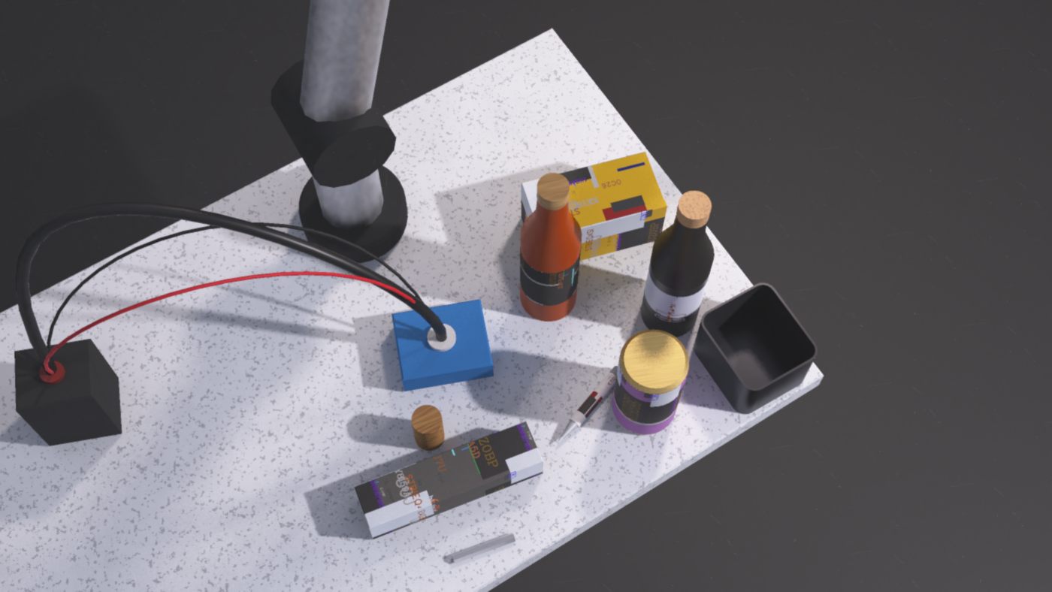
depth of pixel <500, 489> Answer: 4.4 ft.
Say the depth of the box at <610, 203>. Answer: 4.6 ft.
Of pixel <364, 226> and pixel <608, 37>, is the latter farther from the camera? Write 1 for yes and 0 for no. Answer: 1
